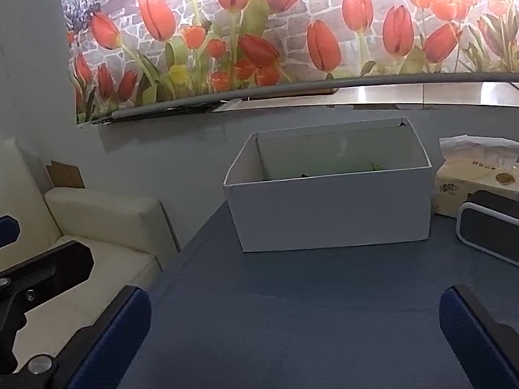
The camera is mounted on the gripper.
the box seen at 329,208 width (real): 11.2 inches
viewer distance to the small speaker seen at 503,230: 15.7 inches
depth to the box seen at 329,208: 18.8 inches
